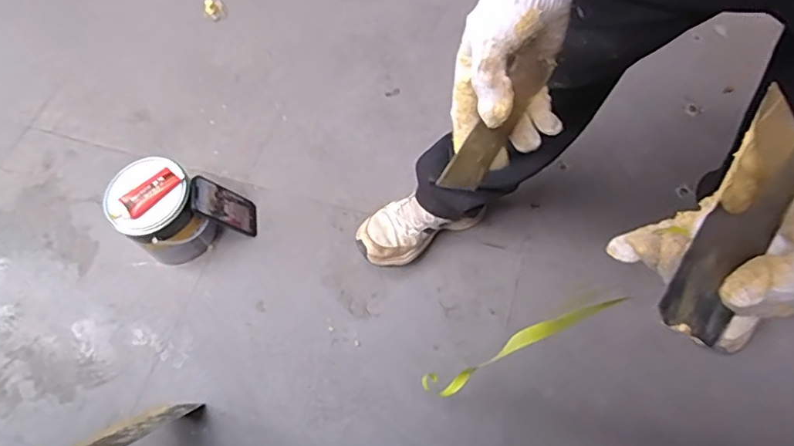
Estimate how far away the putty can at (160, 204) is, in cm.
106.5
